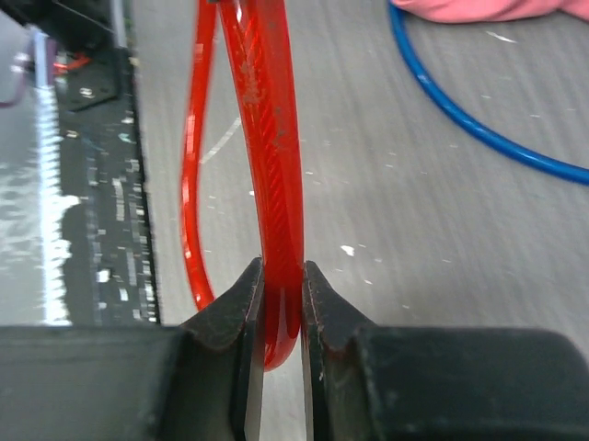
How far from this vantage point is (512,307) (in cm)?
28.3

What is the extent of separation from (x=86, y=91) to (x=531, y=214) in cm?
48.6

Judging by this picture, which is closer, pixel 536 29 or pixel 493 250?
pixel 493 250

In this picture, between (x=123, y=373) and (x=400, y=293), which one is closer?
(x=123, y=373)

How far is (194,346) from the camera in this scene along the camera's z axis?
4.2cm

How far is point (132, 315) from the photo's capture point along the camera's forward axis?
1.185 feet

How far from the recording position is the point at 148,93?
0.415 metres

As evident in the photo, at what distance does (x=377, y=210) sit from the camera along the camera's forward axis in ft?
1.064

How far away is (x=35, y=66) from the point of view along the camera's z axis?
0.467m

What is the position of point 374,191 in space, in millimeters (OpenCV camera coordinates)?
(77, -30, 328)

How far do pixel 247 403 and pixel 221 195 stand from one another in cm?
30.9

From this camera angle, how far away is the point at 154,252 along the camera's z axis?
37.1 centimetres

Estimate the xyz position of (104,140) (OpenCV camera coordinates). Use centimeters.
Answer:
(-21.4, -9.8, 41.5)

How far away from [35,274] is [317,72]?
37.7cm

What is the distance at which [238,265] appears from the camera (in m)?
0.345

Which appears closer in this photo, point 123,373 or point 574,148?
point 123,373

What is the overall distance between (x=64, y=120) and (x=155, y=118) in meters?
0.125

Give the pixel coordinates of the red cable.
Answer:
(271, 184)
